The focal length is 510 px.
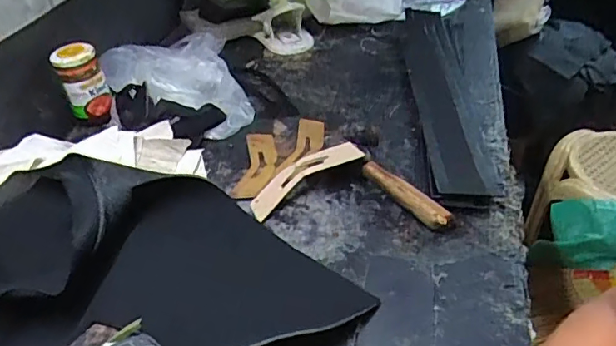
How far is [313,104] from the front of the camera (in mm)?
780

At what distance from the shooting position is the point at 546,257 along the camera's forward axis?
1050 mm

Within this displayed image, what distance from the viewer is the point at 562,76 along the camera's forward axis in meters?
1.25

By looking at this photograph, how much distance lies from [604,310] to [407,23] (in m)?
0.68

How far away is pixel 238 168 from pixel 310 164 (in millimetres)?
112

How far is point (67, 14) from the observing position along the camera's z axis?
77.2 centimetres

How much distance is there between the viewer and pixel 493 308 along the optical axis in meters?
0.47

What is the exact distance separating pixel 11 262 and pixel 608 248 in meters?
0.99

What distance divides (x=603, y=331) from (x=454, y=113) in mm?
428

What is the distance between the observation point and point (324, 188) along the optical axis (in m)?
0.62

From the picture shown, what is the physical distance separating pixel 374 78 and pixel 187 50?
12.18 inches

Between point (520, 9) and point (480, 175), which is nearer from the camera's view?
point (480, 175)

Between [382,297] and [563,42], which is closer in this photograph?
[382,297]

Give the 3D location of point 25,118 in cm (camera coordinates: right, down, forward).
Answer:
(-38.6, -7.5, 70.0)

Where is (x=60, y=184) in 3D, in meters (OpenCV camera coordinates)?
(-0.251, 0.011, 0.519)

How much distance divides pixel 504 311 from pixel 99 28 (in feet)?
2.40

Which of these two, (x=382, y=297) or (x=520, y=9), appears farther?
(x=520, y=9)

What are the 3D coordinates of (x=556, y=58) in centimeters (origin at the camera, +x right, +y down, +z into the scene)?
(61.3, -28.2, 126.3)

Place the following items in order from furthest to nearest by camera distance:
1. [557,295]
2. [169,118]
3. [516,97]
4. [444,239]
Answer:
[516,97]
[557,295]
[169,118]
[444,239]

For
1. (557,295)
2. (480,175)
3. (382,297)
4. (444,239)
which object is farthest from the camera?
(557,295)

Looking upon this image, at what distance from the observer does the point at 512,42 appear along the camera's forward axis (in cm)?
122.3

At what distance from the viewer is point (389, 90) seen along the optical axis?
0.78 metres

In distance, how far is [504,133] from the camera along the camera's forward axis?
684 mm
